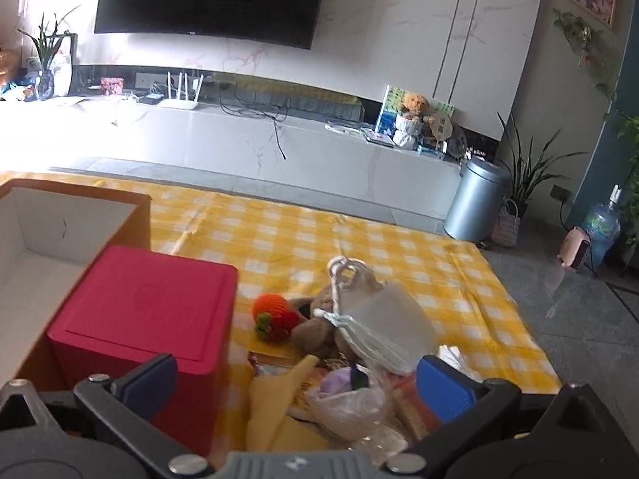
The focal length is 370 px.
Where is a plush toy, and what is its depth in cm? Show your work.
Pixel: (275, 318)
Opposite edges: (257, 333), (288, 302)
Size in pixels = √((288 − 257)² + (333 − 302)²) = 44 px
True size ≈ 4.7 cm
Depth = focal length × true size ÷ size in pixels = 370 × 4.7 ÷ 44 = 39.5 cm
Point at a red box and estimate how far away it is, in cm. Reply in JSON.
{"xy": [140, 305], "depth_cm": 24.3}
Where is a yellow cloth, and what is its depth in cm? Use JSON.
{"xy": [280, 246], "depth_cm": 55.3}
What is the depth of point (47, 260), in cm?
41.3
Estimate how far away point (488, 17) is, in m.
1.449
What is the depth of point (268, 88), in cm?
179.7
